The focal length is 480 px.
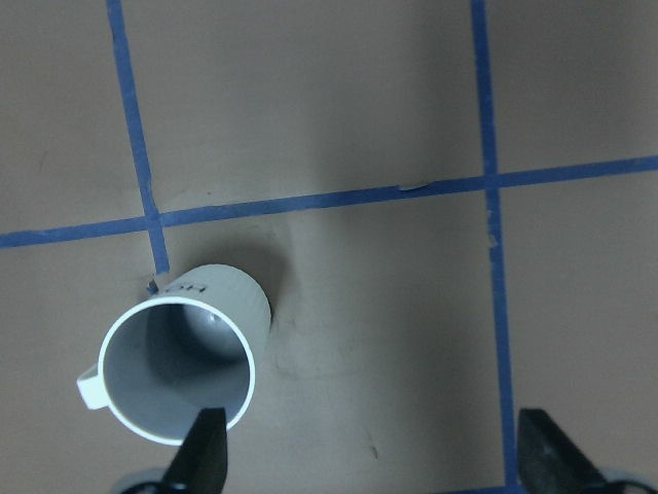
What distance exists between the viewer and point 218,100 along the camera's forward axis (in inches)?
10.80

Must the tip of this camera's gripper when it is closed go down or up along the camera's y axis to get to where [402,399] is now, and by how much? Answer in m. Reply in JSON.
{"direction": "down", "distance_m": 0.041}

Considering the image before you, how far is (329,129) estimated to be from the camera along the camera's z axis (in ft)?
0.91

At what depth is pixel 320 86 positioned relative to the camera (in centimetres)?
27.2

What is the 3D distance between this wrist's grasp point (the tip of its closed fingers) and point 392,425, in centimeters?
16.5

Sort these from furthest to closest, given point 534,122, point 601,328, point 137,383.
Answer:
point 601,328 > point 534,122 > point 137,383

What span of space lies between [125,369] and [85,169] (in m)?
0.12

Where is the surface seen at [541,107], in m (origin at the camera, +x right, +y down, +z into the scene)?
(0.119, -0.080, 0.273)

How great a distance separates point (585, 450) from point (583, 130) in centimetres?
20.7

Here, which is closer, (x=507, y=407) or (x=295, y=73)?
(x=295, y=73)

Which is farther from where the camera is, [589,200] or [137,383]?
[589,200]

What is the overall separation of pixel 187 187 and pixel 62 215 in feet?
0.26

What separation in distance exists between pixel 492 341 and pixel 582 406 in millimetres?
74

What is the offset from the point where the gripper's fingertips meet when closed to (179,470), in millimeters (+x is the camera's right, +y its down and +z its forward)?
(-48, -6, -49)

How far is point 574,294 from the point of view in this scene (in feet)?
0.96

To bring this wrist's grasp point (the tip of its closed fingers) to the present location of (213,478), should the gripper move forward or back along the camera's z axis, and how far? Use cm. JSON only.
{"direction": "back", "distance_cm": 3.2}

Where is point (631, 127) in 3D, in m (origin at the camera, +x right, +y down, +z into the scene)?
(0.173, -0.069, 0.275)

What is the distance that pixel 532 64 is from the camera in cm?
26.9

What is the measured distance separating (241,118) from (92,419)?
0.715ft

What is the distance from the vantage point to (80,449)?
0.32m

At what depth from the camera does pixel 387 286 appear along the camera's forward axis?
29.4 centimetres

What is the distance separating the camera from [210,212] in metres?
0.29

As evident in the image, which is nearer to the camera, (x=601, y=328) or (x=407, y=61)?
(x=407, y=61)

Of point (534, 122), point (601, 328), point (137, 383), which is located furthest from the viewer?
point (601, 328)

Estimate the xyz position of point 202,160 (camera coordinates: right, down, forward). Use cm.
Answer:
(-7.8, -5.1, 28.1)

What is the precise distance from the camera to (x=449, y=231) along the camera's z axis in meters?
0.29
